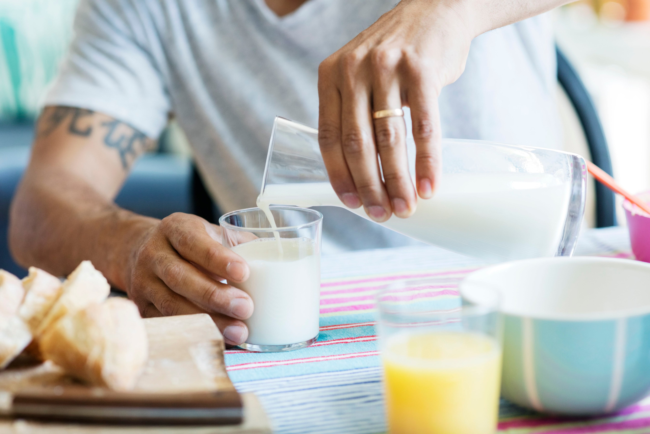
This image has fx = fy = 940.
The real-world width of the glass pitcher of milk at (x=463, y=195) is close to 81 millimetres.
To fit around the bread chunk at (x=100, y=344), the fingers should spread 63 millimetres.
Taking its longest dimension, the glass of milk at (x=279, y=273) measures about 103 millimetres.
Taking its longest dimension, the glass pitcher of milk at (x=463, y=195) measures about 240 millimetres.
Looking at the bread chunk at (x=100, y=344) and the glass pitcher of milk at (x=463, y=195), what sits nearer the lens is the bread chunk.
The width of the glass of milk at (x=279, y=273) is 66 millimetres.
